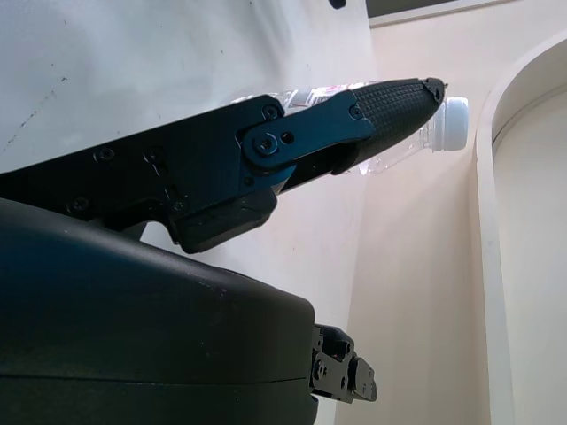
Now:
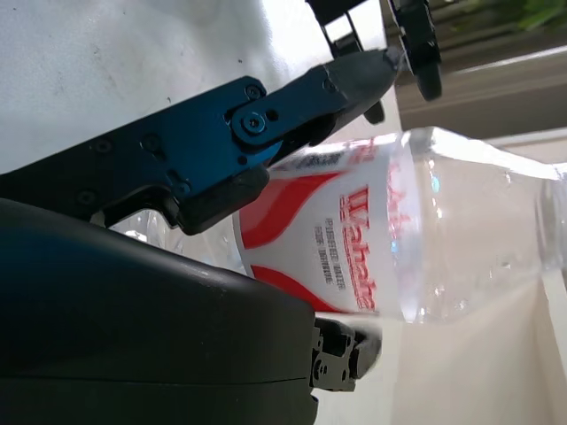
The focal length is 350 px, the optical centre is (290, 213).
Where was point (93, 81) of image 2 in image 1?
[201, 58]
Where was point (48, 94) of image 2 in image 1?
[190, 74]
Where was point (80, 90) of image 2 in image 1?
[199, 66]
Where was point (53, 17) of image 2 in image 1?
[183, 27]
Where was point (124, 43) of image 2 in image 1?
[207, 26]
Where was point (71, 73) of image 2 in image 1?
[194, 58]
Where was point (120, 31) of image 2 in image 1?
[204, 19]
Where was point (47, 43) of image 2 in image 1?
[184, 45]
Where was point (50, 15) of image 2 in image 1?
[182, 27]
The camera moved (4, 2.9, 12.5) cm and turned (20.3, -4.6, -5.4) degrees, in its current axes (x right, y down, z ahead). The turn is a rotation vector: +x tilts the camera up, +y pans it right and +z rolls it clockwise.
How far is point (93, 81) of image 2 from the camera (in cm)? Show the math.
Same point in image 1: (201, 58)
Lens distortion: small
Corrected for the turn = (201, 58) rotated by (-20.3, 4.6, 5.4) degrees = (245, 187)
Parallax in x = 245 − 93 = 152 px
Pixels from centre = 245 − 290 = -45 px
Depth = (focal length × move right − pixels from centre × move ahead) ÷ parallax = (350 × 4 − (-45) × 12.5) ÷ 152 = (1400 − (-562.5)) ÷ 152 = 1962.5 ÷ 152 = 12.9 cm
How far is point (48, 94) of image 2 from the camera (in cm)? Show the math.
Same point in image 1: (190, 74)
Lens distortion: small
Corrected for the turn = (190, 74) rotated by (-20.3, 4.6, 5.4) degrees = (233, 199)
Parallax in x = 233 − 48 = 185 px
Pixels from centre = 233 − 290 = -57 px
Depth = (focal length × move right − pixels from centre × move ahead) ÷ parallax = (350 × 4 − (-57) × 12.5) ÷ 185 = (1400 − (-712.5)) ÷ 185 = 2112.5 ÷ 185 = 11.4 cm
